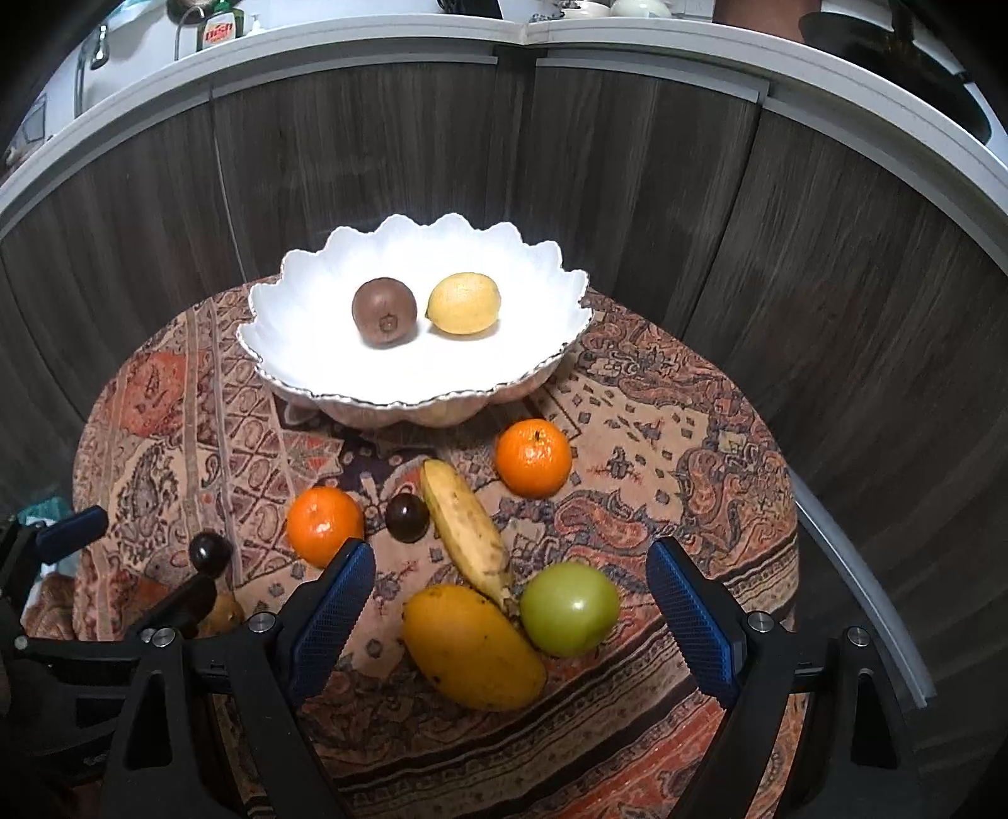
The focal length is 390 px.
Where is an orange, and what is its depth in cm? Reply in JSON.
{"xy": [534, 456], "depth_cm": 22.6}
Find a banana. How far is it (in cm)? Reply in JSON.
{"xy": [467, 523], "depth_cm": 20.3}
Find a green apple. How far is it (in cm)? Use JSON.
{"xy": [569, 607], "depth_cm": 16.3}
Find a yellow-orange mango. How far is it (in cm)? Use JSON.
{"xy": [472, 649], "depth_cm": 15.2}
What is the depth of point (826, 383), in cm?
27.1
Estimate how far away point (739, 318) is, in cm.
33.6
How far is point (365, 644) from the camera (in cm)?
17.4
